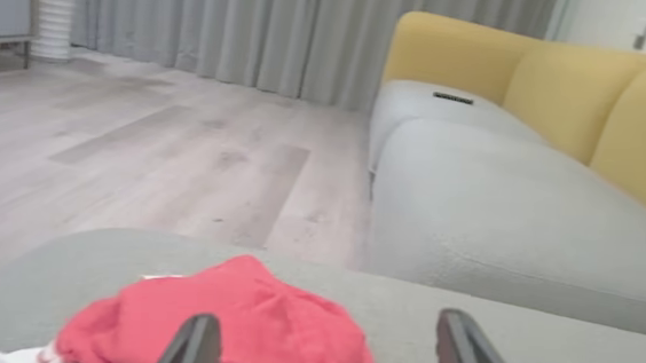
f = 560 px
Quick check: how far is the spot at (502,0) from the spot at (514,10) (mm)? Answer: 104 mm
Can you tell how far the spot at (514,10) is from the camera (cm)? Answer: 373.7 cm
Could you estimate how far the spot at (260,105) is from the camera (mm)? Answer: 3368 mm
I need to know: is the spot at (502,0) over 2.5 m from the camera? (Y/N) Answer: Y
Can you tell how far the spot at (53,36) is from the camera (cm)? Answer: 316.6 cm
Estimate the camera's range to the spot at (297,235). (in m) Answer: 1.552 m
